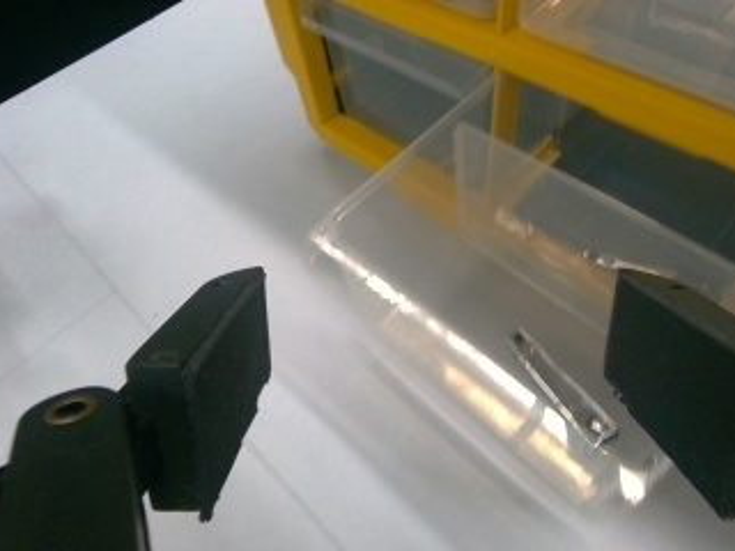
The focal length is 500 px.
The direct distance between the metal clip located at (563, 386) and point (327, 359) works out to 11 cm.
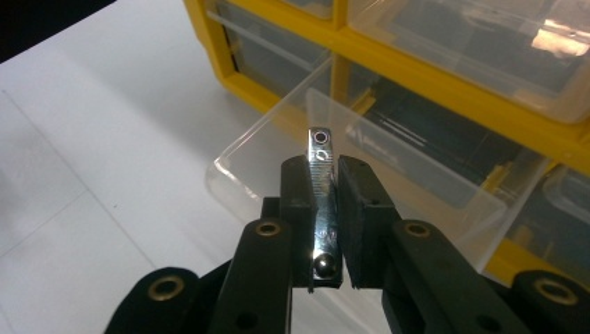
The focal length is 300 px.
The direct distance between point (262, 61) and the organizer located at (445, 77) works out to 15 cm.
